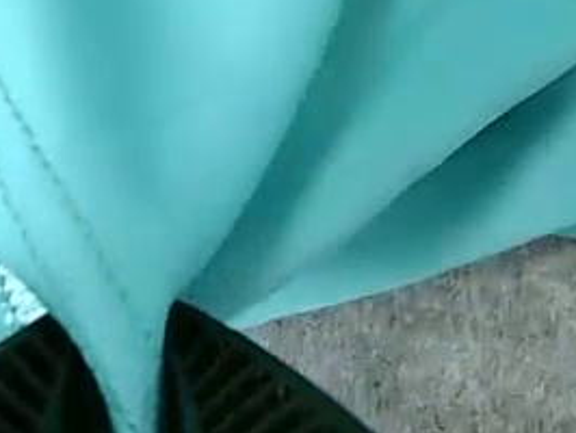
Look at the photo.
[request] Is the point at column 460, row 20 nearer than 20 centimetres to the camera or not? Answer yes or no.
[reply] Yes.
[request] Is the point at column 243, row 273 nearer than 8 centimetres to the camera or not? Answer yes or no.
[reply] No.
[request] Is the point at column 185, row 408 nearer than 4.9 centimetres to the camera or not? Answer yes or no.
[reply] No.
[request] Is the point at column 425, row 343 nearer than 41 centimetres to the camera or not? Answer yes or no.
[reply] Yes.
